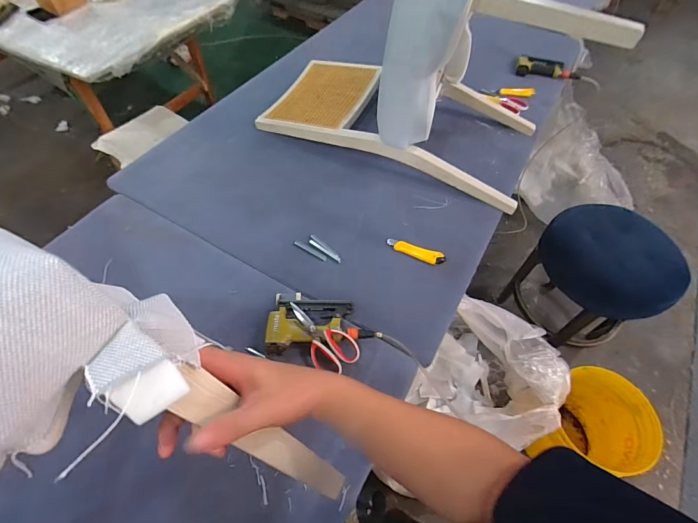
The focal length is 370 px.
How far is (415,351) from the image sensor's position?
0.865m

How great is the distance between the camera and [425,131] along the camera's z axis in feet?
3.355

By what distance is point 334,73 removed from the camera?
1406 millimetres

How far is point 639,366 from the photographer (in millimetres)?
1546

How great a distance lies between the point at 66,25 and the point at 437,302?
2.081m

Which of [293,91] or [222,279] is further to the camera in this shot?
[293,91]

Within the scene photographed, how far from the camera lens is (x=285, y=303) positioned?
0.884m

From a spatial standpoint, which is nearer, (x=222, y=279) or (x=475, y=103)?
(x=222, y=279)

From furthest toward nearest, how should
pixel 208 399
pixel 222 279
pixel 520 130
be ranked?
1. pixel 520 130
2. pixel 222 279
3. pixel 208 399

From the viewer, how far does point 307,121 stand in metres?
1.238

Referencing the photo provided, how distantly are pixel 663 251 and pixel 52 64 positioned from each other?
8.012 ft

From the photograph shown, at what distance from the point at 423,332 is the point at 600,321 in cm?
110.5

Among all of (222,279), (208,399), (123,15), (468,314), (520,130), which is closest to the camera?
(208,399)

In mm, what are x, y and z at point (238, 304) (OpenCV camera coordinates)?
(-276, 107, 912)

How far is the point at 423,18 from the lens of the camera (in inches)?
31.18

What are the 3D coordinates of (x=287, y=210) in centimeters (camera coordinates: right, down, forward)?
(-17.4, -14.3, 103.2)

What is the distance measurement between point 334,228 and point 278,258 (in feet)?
0.564

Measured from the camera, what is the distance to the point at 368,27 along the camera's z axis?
1.725m

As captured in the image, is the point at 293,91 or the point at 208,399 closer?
the point at 208,399

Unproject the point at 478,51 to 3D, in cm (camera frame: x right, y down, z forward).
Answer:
(54.7, -88.6, 154.1)

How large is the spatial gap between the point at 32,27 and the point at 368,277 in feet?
6.571

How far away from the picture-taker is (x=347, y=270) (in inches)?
37.98

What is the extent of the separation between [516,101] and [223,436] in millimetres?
1560
